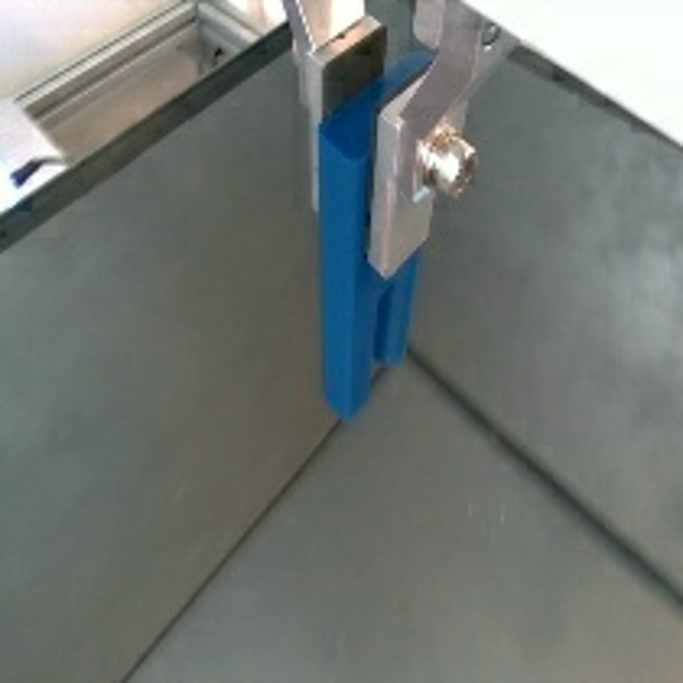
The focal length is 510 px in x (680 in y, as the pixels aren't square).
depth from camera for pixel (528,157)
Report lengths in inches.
16 in.
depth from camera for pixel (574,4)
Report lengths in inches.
3 in.
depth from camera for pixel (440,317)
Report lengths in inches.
17 in.
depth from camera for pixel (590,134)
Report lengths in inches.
15 in.
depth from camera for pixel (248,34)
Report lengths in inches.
30 in.
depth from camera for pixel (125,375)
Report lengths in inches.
13 in.
